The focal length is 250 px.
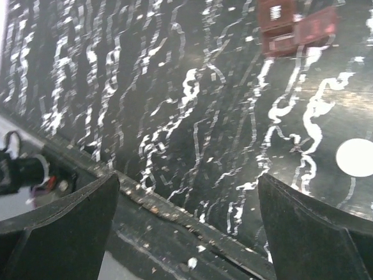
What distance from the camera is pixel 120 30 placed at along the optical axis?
16.77 inches

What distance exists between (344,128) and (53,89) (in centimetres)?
52.4

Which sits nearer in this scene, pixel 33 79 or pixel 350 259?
pixel 350 259

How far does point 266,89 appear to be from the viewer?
0.311 m

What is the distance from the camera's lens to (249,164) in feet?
1.063

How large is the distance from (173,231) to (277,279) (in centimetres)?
29.6

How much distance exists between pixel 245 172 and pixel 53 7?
50.3cm

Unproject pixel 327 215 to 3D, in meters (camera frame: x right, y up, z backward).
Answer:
(0.047, -0.025, -0.082)

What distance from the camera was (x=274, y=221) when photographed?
11.6 cm

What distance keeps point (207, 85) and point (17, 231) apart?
0.310 metres

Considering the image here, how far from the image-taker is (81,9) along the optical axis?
18.51 inches

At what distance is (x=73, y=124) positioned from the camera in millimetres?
494

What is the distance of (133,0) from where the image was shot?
41.0 centimetres

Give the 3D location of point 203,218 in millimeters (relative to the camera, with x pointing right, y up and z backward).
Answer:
(25, -113, -359)

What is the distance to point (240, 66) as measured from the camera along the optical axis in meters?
0.326

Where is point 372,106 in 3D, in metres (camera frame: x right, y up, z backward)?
(0.195, 0.035, -0.258)

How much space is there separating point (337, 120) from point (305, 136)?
0.037m

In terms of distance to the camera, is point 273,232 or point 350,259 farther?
point 273,232

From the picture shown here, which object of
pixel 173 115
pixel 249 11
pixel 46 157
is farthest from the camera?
pixel 46 157

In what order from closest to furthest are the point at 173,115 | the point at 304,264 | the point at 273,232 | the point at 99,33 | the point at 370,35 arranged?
the point at 304,264
the point at 273,232
the point at 370,35
the point at 173,115
the point at 99,33

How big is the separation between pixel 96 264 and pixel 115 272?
1.301ft

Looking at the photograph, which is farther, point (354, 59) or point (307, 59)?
point (307, 59)

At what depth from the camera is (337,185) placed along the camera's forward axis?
275 mm
